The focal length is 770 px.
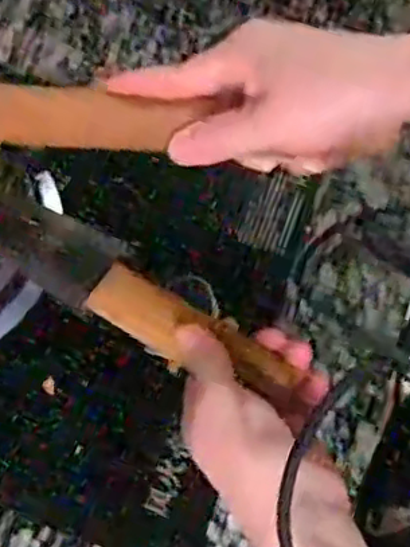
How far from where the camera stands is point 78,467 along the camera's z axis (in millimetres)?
526

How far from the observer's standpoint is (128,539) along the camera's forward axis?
0.512m

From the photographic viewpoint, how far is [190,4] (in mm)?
687

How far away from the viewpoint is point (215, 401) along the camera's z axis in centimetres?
37.2

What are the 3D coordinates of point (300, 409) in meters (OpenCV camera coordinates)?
(0.049, 0.069, 0.399)

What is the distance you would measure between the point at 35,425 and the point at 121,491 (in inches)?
2.93

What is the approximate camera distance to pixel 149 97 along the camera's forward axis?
1.284 feet

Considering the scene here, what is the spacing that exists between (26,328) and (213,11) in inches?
13.50

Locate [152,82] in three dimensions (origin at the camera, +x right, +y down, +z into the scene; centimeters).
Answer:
(-2.7, -9.9, 39.1)

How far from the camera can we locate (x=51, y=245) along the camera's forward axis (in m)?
0.532

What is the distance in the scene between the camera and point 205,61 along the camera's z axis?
14.93 inches

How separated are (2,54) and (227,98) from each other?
0.375 metres

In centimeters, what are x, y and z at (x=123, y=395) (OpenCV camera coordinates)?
(-5.7, 8.4, 53.2)

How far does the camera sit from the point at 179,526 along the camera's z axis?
0.512 m

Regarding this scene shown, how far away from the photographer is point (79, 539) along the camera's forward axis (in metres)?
0.513
